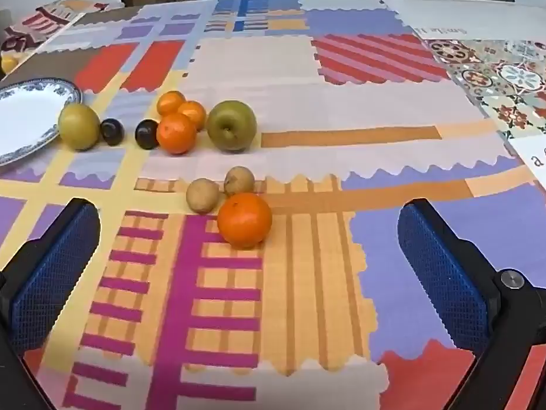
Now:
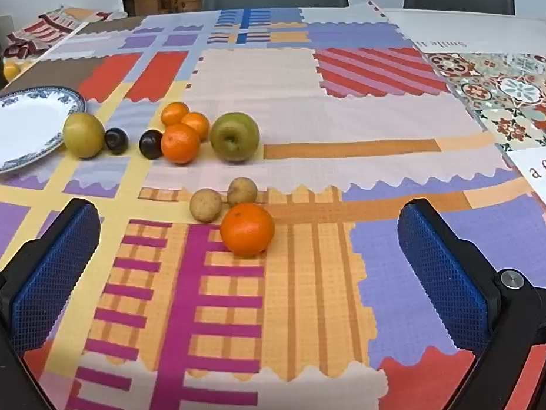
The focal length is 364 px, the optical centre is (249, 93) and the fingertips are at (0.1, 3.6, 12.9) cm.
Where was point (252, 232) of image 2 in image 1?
[249, 222]
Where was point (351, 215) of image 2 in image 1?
[351, 205]
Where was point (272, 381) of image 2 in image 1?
[270, 375]
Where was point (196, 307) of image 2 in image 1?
[193, 299]
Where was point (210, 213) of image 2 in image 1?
[207, 203]
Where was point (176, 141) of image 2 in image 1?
[172, 131]
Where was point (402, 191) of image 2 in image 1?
[402, 179]
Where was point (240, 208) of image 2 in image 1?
[237, 198]
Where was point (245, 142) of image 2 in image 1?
[242, 130]
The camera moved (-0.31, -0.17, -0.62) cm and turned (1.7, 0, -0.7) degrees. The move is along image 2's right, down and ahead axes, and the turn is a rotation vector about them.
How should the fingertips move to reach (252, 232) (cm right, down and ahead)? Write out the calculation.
Match in image 1: (249, 222)
Lens distortion: small
Corrected for the turn = (249, 222) rotated by (-1.7, 0, 0.7) degrees = (247, 234)
Disparity in x = 247 - 252 = -5 px, too small to triangulate
Depth by eye ≈ 24.6 cm
Right of the camera ≈ 0.2 cm
Down from the camera ≈ 9.9 cm
Offset = (right, down, depth) - fingertips = (0.2, 9.9, 24.6) - (0.1, 3.6, 12.9) = (0.1, 6.3, 11.7) cm
If I closed now, would that point be between the fingertips? no
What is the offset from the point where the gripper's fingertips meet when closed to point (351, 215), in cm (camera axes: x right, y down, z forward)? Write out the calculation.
Match in image 1: (351, 205)
Lens distortion: too large to triangulate
Depth by eye ≈ 28.7 cm
Right of the camera ≈ 8.6 cm
Down from the camera ≈ 10.3 cm
Offset = (right, down, depth) - fingertips = (8.6, 10.3, 28.7) - (0.1, 3.6, 12.9) = (8.5, 6.7, 15.8) cm
If I closed now, would that point be between the fingertips? no
